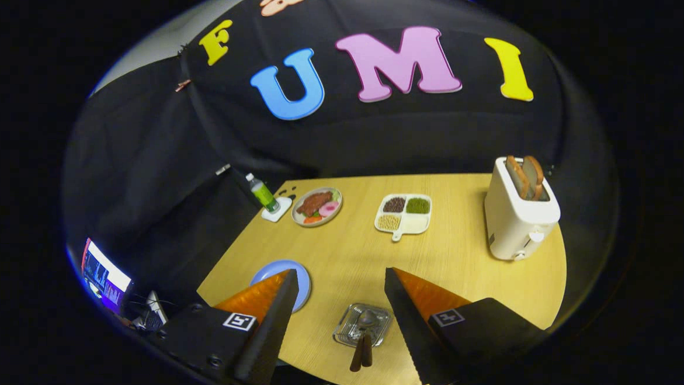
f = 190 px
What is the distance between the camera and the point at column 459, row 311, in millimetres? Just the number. 63
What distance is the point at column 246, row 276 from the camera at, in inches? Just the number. 20.3
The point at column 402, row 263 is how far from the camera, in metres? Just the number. 0.403
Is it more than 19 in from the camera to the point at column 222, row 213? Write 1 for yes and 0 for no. 1
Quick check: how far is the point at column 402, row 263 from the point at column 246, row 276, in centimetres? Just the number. 48.5
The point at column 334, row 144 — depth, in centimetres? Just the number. 77.0
